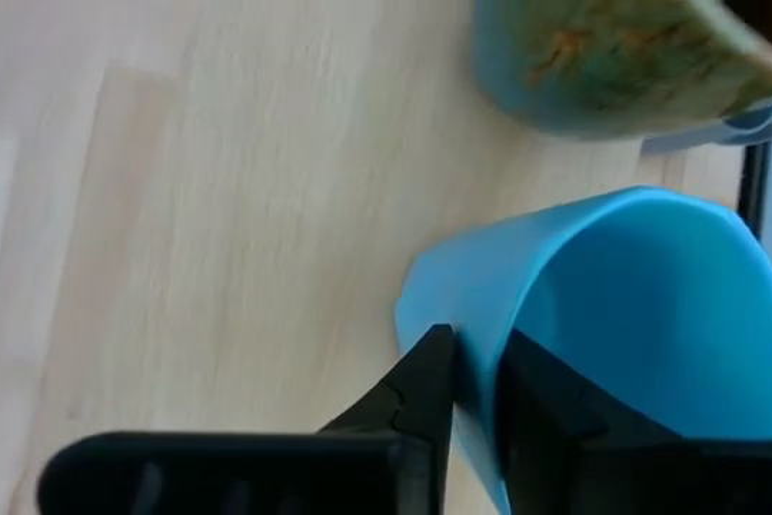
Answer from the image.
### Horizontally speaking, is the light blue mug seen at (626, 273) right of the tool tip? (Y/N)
Y.

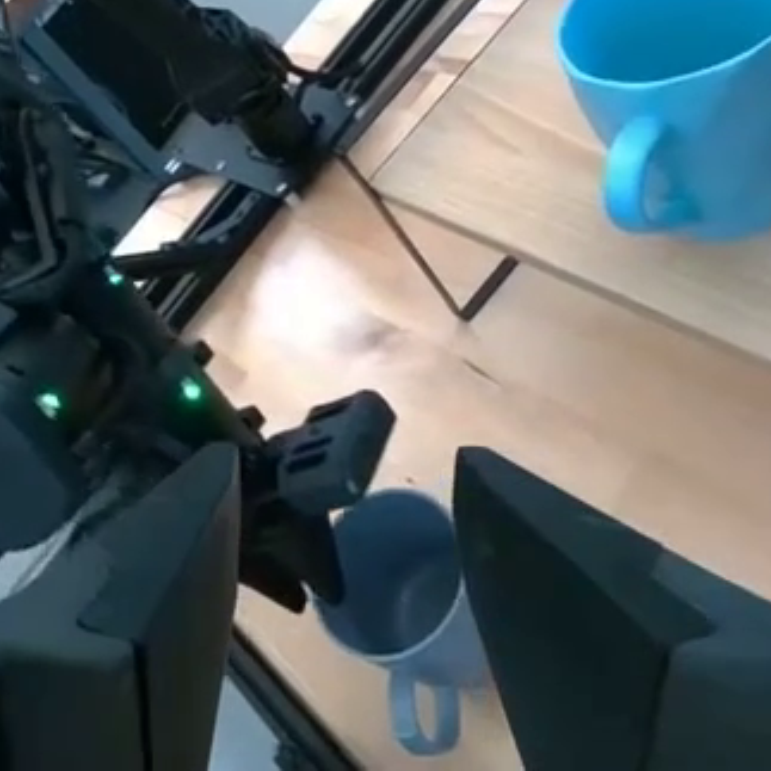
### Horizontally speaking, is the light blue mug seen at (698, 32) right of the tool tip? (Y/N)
Y.

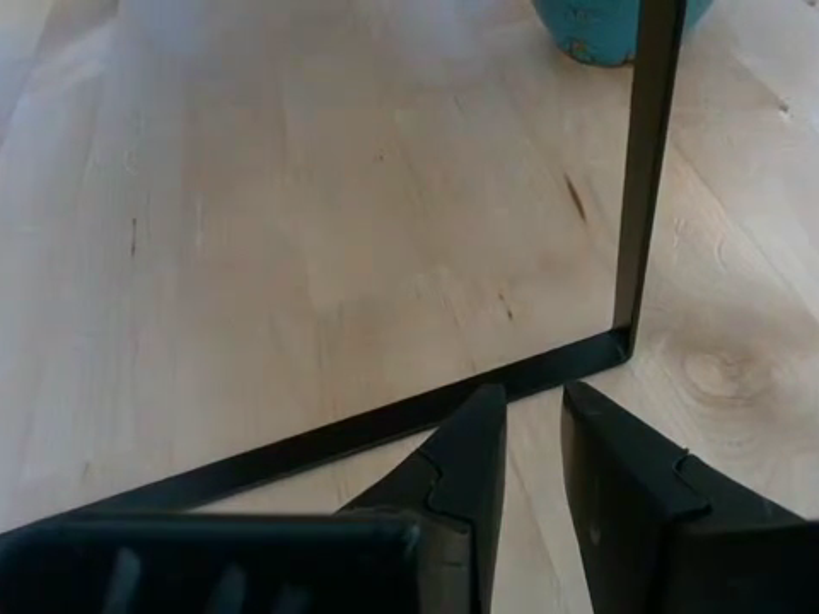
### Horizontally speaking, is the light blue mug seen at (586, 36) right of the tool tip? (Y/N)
Y.

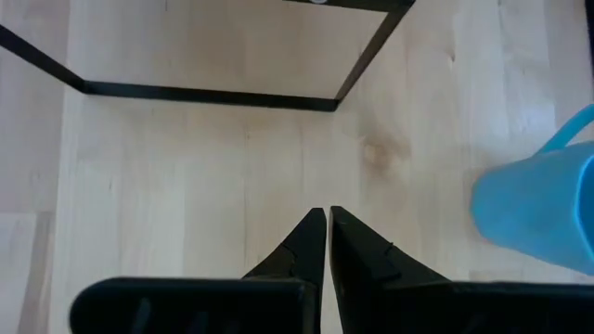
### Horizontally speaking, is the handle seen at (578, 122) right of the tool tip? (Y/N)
Y.

